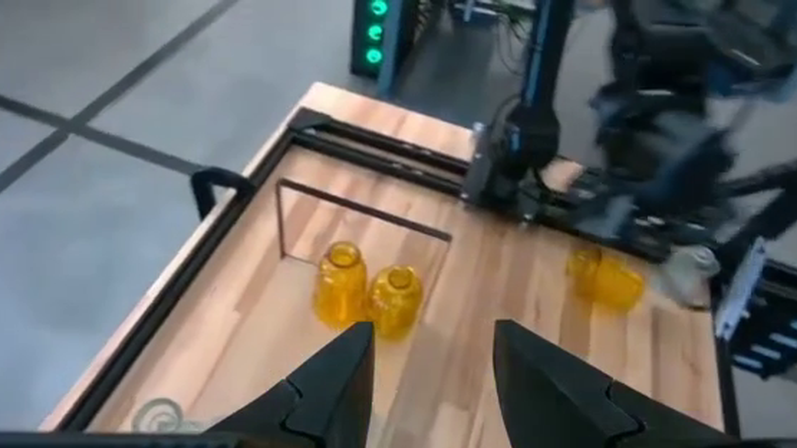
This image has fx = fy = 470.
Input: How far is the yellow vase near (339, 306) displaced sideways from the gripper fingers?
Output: 7.8 cm left to line up with the yellow vase near (339, 306).
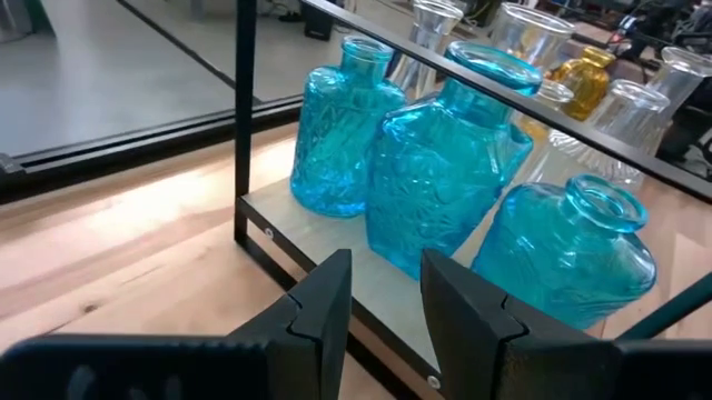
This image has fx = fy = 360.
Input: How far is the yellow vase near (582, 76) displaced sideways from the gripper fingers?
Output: 22.6 cm right to line up with the yellow vase near (582, 76).
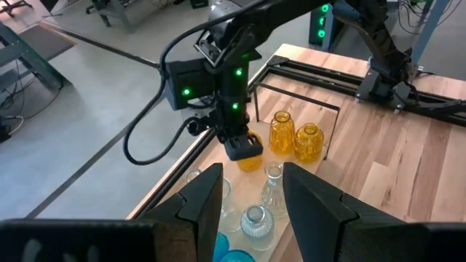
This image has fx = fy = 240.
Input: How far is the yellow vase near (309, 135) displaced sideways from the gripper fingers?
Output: 14.7 cm right to line up with the yellow vase near (309, 135).
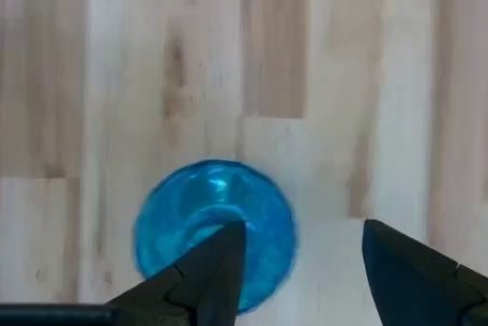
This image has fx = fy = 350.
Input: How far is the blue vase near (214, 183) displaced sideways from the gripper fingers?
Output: 4.8 cm left to line up with the blue vase near (214, 183).
